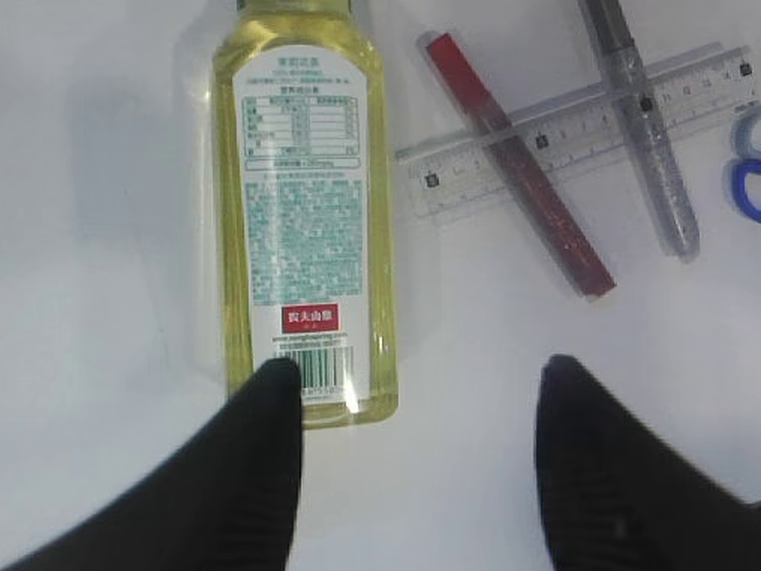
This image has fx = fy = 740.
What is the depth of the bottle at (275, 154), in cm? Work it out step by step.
True size ≈ 5.8 cm
Opposite edges: (215, 158), (387, 148)
Apparent size = √((387 − 215)² + (158 − 148)²) = 172 px
Distance from the camera = focal length × true size ÷ apparent size = 740 × 5.8 ÷ 172 = 25.0 cm
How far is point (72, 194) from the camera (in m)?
0.288
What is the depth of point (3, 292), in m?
0.282
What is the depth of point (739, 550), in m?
0.069
